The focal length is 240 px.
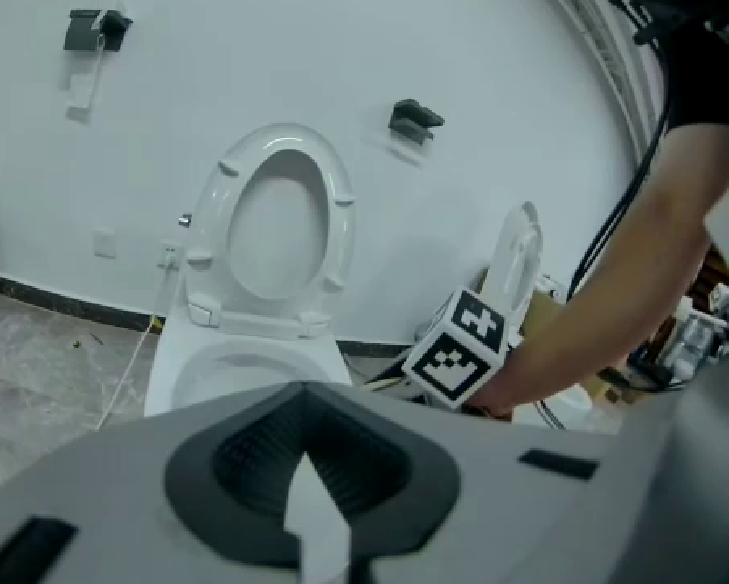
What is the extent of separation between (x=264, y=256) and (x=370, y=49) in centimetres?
83.3

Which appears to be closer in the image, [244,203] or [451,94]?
[244,203]

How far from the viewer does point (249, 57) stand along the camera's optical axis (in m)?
0.49

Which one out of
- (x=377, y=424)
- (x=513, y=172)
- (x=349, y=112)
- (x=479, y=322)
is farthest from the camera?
(x=513, y=172)

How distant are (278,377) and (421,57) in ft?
3.96

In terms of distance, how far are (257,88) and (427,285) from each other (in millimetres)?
1109

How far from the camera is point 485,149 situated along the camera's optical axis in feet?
3.42

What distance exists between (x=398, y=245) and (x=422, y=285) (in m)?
0.28

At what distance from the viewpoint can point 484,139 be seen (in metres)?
1.01

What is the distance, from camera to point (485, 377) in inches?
7.98

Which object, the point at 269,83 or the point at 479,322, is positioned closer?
the point at 479,322

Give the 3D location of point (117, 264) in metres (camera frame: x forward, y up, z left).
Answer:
(0.581, 0.076, 0.858)

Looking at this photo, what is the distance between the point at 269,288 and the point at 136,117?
703mm

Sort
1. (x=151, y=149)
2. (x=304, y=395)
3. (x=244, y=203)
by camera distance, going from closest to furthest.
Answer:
(x=304, y=395) < (x=244, y=203) < (x=151, y=149)

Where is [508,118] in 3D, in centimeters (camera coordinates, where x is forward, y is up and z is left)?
(102.7, 83.8, -77.9)

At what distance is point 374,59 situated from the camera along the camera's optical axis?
657 mm

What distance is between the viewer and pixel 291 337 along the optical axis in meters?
0.52

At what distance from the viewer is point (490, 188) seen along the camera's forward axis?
1.16m

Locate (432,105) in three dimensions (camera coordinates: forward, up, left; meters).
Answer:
(0.835, 0.732, -0.309)

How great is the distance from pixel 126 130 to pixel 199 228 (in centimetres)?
55.3

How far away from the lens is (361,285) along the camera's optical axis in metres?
1.07

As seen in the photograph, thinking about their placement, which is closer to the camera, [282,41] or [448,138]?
[282,41]

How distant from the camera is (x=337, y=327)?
1124mm
